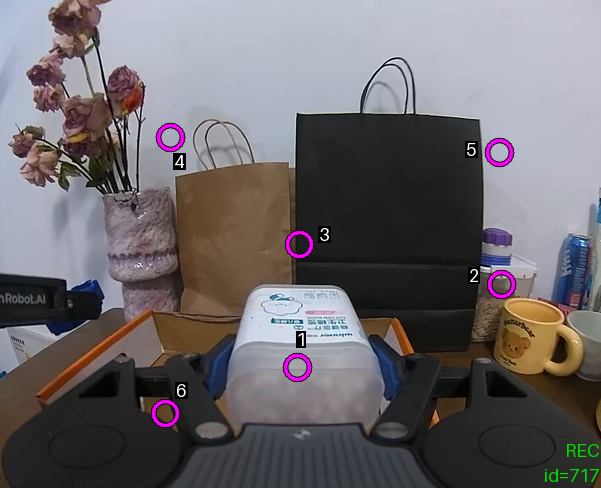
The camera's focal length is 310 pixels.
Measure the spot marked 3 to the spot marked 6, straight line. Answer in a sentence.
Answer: The spot marked 6 lies at a distance from the spot marked 3 of about 26.4 centimeters.
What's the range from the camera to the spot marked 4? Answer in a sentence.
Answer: The range from the camera to the spot marked 4 is 51.9 centimeters.
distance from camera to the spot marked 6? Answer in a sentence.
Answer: The camera's distance to the spot marked 6 comes out to 25.6 centimeters.
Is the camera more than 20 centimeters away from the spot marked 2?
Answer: yes
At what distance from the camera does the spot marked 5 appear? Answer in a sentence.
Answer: The z-distance from the camera to the spot marked 5 is 43.3 centimeters.
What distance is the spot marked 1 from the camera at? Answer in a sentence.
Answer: The spot marked 1 lies at roughly 9.5 centimeters from the camera.
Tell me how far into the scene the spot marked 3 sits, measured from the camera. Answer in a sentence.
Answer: Measured from the camera, the spot marked 3 is 40.3 centimeters away.
